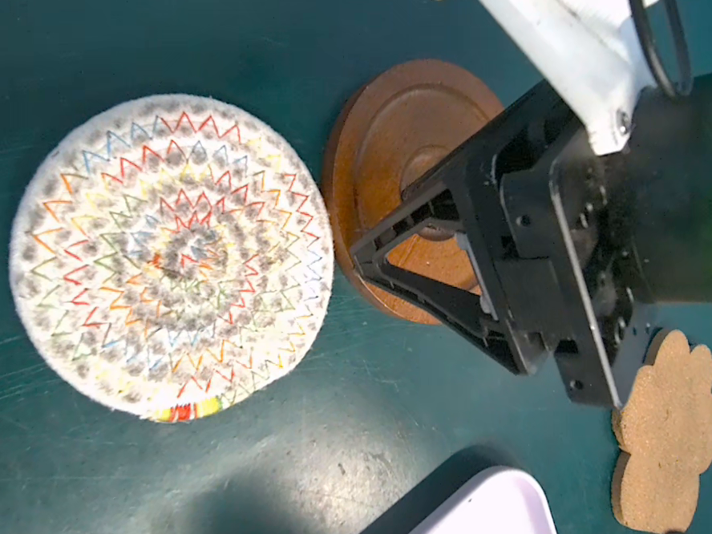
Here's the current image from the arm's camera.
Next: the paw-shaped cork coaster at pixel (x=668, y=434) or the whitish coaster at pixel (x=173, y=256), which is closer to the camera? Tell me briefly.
Looks like the whitish coaster.
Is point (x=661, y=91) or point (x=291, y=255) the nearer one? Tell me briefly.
The closer one is point (x=661, y=91).
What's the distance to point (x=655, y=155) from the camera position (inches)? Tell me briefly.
Roughly 5.1 in.
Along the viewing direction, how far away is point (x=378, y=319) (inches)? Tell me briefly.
It's 9.2 in away.
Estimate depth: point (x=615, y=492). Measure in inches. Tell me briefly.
Roughly 12.5 in.
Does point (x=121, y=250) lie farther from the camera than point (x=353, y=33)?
no
